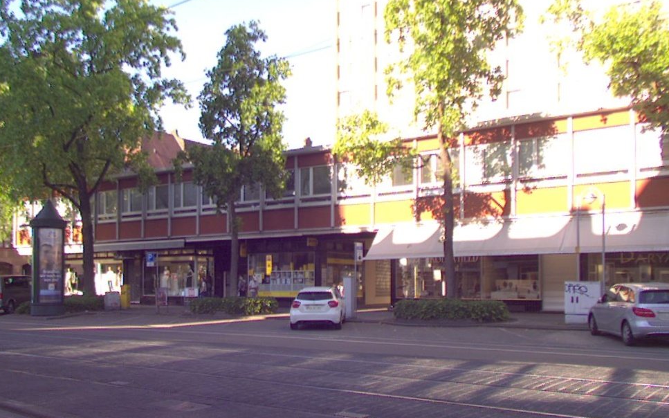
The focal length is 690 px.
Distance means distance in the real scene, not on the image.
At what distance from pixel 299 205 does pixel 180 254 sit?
1118 cm

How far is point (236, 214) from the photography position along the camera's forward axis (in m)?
37.3

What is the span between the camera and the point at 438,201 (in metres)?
31.1

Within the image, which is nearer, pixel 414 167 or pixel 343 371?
pixel 343 371

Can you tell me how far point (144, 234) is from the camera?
40.9 meters

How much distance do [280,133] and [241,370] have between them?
70.4ft

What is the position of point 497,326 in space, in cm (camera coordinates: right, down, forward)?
(556, 391, 2382)

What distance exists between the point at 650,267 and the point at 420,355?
72.7 feet

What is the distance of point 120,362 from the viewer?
457 inches

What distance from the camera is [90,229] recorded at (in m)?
37.1

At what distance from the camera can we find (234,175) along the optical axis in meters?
30.4

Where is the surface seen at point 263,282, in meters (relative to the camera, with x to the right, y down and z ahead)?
(-4.17, 4.12, 39.82)

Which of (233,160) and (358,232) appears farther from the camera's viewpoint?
(358,232)

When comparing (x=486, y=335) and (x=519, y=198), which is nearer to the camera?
(x=486, y=335)

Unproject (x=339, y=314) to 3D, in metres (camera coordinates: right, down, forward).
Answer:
(0.15, 3.50, 23.39)

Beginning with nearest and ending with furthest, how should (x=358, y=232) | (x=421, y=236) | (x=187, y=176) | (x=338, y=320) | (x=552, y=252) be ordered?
(x=338, y=320) → (x=552, y=252) → (x=421, y=236) → (x=358, y=232) → (x=187, y=176)

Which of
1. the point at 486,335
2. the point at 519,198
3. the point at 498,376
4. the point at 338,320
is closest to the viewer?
the point at 498,376

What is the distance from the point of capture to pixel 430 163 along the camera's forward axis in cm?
3151

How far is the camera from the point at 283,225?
35.6 m

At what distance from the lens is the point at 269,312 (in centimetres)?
3073

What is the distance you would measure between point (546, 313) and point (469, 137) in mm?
8011

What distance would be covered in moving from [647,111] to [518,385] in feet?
55.2

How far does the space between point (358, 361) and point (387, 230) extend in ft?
67.5
